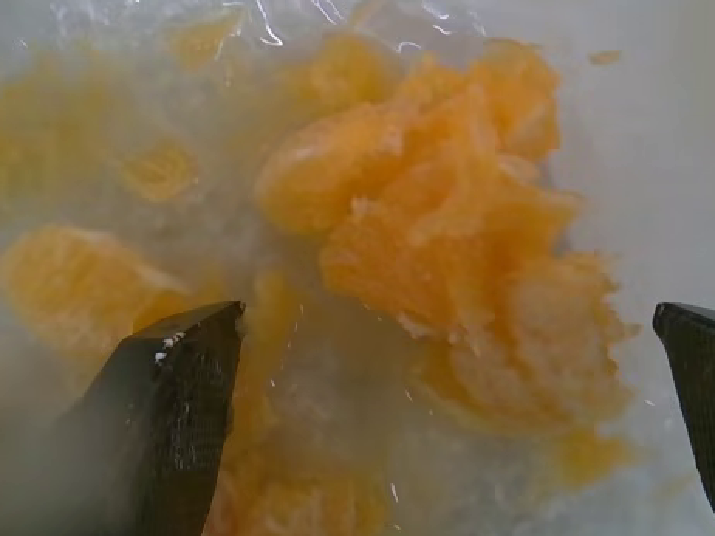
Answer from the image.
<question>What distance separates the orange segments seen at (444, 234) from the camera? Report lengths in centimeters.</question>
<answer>About 8.5 centimeters</answer>
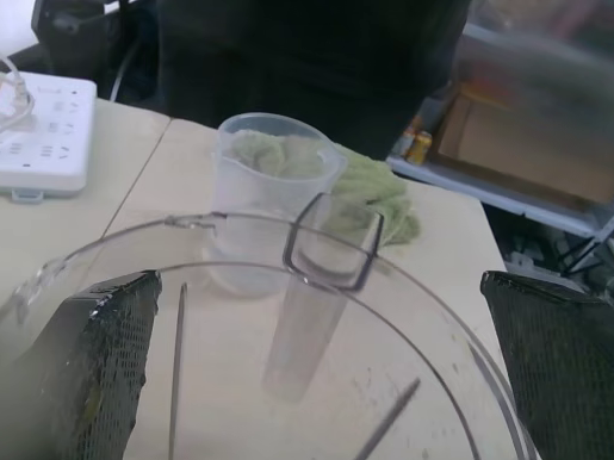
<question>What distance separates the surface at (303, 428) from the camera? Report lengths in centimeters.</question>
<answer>About 27.5 centimeters</answer>
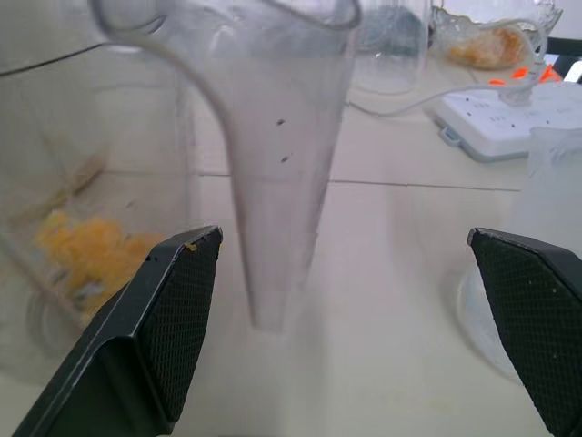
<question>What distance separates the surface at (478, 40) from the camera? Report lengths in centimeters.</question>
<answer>About 50.0 centimeters</answer>
